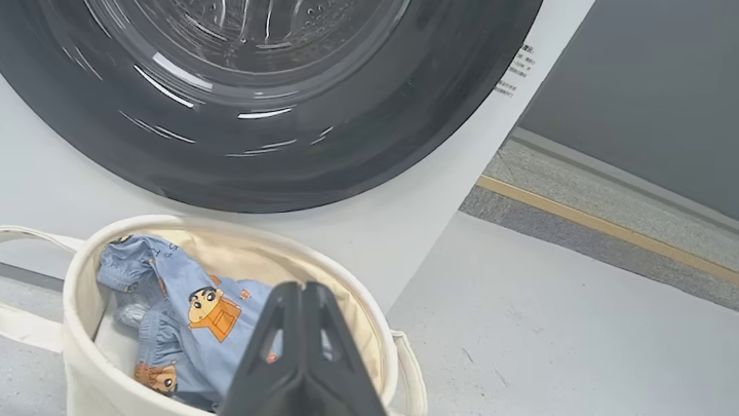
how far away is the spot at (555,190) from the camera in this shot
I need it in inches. 60.7 in.
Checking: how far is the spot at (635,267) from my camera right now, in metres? 1.616 m.
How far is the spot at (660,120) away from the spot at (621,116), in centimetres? 14.5 cm.
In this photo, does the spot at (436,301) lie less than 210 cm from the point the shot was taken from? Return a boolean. True
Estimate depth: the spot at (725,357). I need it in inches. 55.9 in.
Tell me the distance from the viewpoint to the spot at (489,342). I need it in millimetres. 1008 mm.
